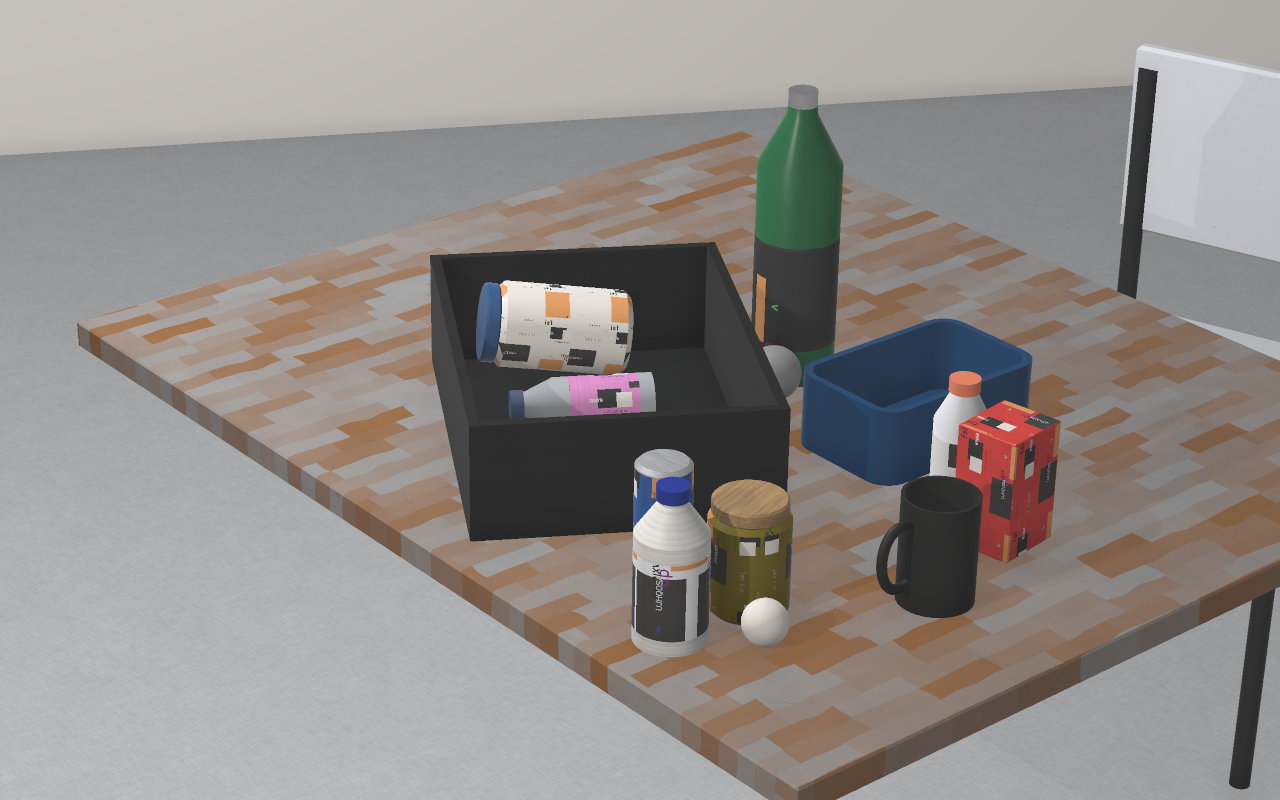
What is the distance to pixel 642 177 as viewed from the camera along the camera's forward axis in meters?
3.528

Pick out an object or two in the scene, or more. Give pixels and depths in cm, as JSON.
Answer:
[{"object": "bottle", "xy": [585, 396], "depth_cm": 287.6}]

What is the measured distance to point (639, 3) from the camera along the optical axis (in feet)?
19.725

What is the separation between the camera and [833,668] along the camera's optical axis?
2.504 meters

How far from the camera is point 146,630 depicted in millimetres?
4185

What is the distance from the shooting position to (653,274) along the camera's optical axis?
3037mm

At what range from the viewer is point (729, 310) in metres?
2.921

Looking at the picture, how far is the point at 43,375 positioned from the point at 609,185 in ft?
5.758

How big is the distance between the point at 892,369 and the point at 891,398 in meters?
0.033

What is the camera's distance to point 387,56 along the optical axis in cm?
594.4

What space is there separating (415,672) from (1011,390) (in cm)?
145.4

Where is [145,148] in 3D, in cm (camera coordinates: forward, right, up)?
(590.6, -100.9, 51.3)

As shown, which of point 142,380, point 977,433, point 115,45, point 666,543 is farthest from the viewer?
point 115,45

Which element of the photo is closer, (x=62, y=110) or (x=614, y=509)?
(x=614, y=509)

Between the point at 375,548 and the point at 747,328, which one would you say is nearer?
the point at 747,328

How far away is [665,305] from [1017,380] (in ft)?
1.313

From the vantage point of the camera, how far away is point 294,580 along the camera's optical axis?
14.182 feet

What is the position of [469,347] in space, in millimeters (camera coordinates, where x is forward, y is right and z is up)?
(3041, -179, 55)
